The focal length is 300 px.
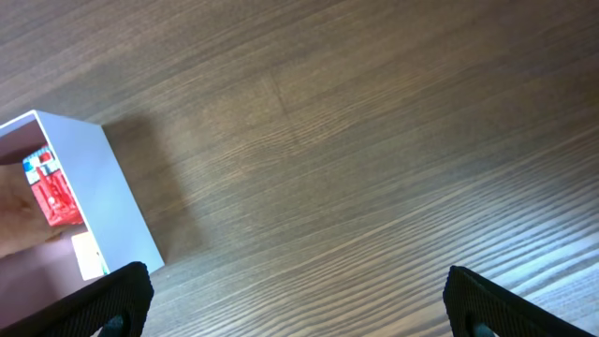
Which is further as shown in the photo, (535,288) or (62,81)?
(62,81)

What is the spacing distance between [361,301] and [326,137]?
0.646 ft

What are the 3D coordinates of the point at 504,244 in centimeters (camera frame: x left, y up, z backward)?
(-23.9, -8.9, -34.6)

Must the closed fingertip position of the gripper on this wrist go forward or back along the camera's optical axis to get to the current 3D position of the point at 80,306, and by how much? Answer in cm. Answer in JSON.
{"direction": "back", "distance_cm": 2.9}

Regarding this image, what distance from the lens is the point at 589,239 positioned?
34.2 centimetres

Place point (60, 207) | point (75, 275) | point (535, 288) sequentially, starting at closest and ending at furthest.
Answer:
1. point (60, 207)
2. point (535, 288)
3. point (75, 275)

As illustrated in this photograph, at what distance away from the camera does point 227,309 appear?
1.181 feet

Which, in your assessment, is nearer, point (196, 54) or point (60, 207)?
point (60, 207)

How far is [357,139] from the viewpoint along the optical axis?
358 mm

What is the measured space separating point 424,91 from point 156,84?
323 millimetres

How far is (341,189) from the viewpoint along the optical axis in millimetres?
357

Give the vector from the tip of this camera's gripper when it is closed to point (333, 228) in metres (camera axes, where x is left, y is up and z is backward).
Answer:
(-0.043, -0.037, -0.262)

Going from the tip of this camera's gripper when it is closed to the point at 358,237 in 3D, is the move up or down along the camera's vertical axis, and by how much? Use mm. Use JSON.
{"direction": "down", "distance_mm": 47}

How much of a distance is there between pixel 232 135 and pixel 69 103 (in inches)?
8.35

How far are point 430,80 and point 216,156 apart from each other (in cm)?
27.0

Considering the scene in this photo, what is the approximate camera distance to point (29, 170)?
11.87 inches

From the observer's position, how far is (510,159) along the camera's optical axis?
1.144 ft

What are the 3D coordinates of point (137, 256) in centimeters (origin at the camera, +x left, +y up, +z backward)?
(17.3, -9.6, -32.6)

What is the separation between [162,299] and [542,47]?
1.770 ft

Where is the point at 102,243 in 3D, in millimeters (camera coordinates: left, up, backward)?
(186, -73, -288)

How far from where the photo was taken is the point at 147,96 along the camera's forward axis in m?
0.37

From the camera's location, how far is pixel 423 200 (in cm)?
35.2

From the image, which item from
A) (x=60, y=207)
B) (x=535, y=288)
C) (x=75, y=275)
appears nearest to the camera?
(x=60, y=207)

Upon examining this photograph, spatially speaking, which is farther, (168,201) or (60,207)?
(168,201)

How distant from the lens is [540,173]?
0.35 meters

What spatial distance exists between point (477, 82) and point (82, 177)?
44.3cm

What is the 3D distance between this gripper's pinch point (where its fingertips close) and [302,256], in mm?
272
